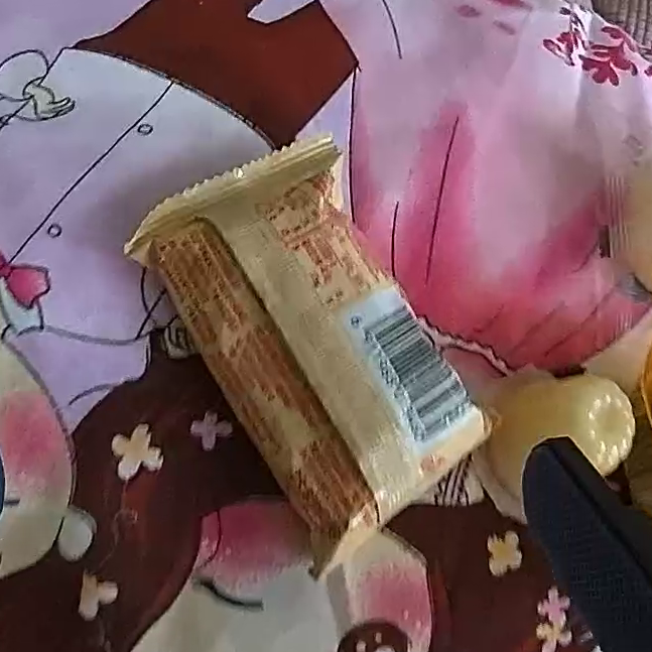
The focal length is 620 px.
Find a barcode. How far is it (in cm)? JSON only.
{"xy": [415, 375], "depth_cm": 14.2}
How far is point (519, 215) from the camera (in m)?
0.201
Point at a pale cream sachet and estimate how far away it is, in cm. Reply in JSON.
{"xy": [314, 348], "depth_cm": 14.2}
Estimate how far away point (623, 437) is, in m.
0.141
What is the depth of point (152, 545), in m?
0.145
